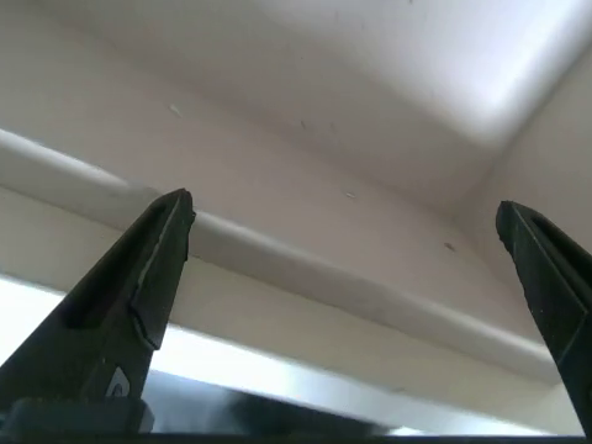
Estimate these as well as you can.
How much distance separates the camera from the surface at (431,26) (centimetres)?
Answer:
22.8 centimetres
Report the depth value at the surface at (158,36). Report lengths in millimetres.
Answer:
221 millimetres
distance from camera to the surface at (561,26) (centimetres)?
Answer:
23.1 centimetres
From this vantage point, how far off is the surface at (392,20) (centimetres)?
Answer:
22.4 centimetres
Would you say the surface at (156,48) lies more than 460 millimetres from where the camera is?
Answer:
no
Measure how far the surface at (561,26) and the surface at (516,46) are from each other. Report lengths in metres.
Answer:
0.028 metres
